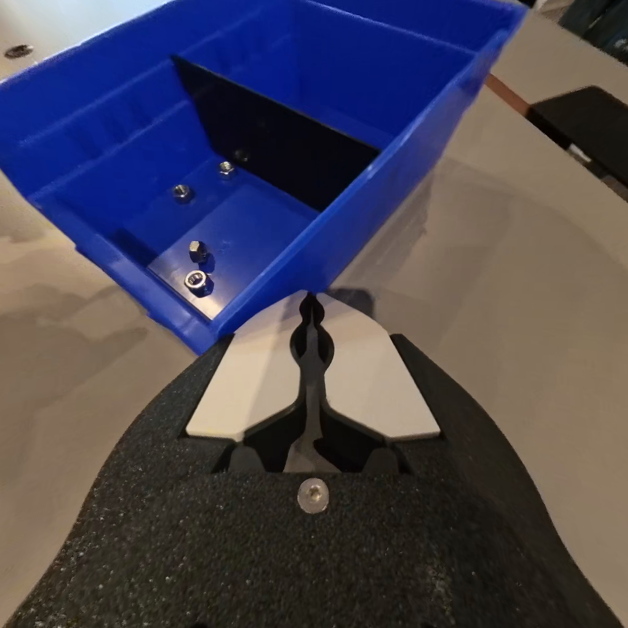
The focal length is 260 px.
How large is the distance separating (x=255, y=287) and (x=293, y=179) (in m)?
0.151

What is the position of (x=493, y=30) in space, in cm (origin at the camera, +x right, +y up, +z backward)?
(12.2, 19.2, -17.9)

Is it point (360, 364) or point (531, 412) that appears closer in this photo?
point (360, 364)

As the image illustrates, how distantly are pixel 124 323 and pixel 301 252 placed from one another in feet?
0.559

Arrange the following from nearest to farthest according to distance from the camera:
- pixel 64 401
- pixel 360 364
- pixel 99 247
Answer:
pixel 360 364, pixel 99 247, pixel 64 401

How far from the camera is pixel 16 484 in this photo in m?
0.159

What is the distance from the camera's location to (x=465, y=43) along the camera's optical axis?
0.191 meters

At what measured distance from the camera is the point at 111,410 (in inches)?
6.92

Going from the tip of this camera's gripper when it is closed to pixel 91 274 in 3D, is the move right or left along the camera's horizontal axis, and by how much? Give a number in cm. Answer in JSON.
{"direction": "left", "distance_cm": 18.5}

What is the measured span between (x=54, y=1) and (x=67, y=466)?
679mm

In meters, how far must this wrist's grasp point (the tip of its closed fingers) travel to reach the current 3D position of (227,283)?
0.095

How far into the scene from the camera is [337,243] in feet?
0.479

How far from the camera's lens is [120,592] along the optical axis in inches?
1.49

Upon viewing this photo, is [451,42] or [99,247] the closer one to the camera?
[99,247]

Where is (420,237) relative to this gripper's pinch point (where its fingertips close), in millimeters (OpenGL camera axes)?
(93, 56, -85)

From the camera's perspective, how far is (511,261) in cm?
21.6

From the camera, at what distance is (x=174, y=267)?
0.703 ft

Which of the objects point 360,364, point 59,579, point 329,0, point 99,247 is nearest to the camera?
point 59,579

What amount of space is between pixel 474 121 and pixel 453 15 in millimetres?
128

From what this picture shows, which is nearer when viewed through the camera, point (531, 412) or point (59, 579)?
point (59, 579)

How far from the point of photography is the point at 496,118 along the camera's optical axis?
290mm

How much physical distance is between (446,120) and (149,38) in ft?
0.703

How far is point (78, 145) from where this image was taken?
0.603 feet

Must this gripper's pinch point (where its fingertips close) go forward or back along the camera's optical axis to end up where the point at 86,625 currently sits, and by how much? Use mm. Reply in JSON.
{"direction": "back", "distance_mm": 107}

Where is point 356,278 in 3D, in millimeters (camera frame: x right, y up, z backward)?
(34, 29, -213)

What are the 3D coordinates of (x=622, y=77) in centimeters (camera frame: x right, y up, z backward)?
(37.0, 28.3, -31.5)

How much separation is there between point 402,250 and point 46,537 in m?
0.298
